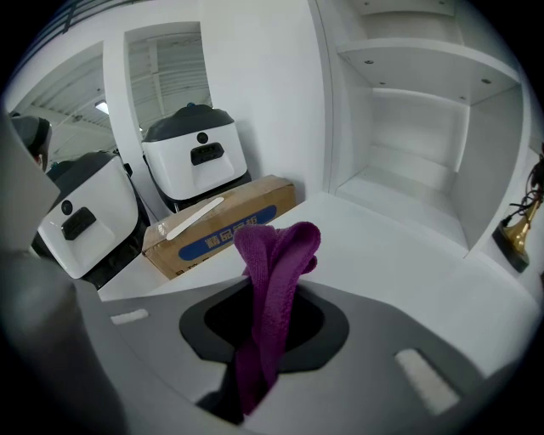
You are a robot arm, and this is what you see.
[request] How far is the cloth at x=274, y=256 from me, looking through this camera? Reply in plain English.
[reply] Measured from the camera, the cloth at x=274, y=256 is 9.4 cm away.
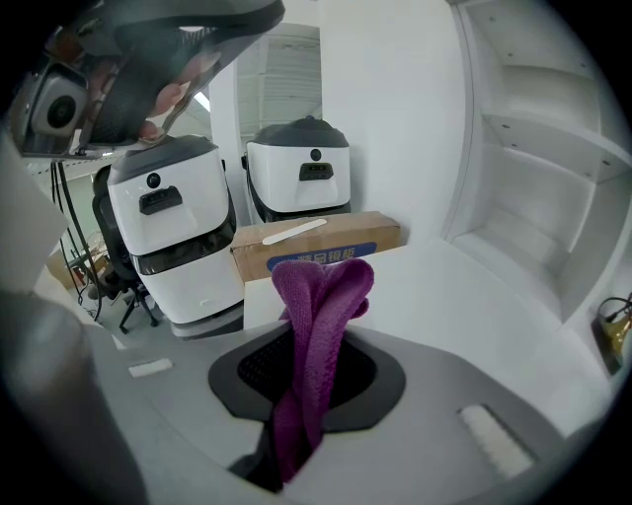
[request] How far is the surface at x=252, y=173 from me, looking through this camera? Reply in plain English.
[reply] Measured from the camera, the surface at x=252, y=173 is 67.8 cm away.
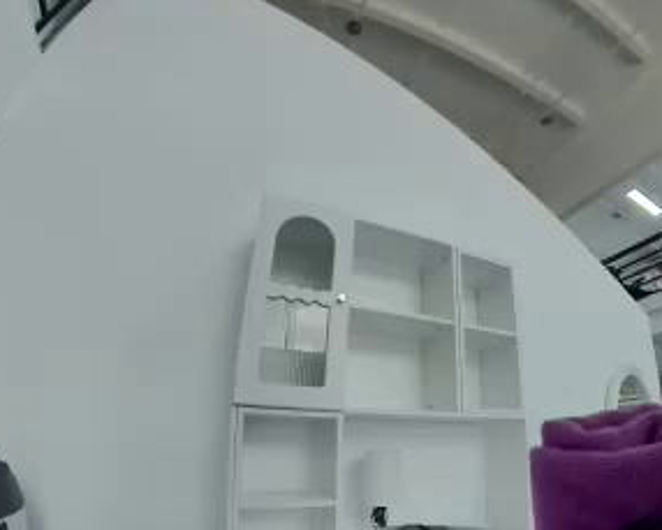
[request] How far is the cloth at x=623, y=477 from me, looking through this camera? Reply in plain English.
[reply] Measured from the camera, the cloth at x=623, y=477 is 6.9 cm away.
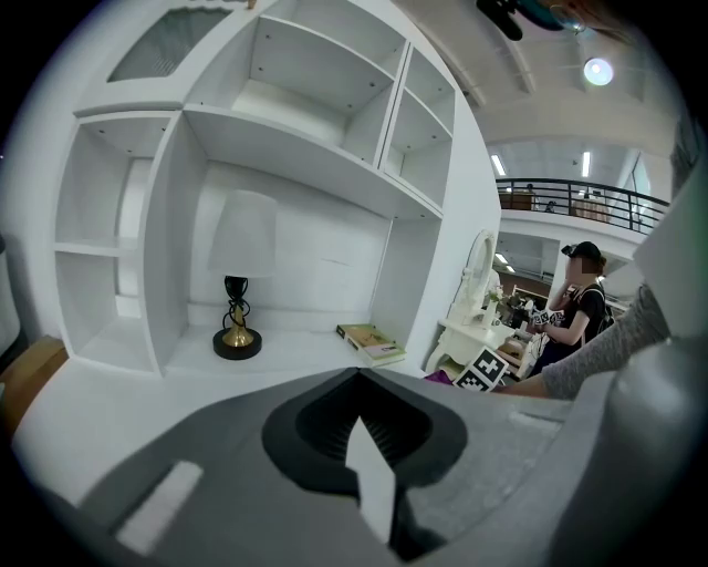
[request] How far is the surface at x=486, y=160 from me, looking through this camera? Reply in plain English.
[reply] Measured from the camera, the surface at x=486, y=160 is 106.6 cm away.
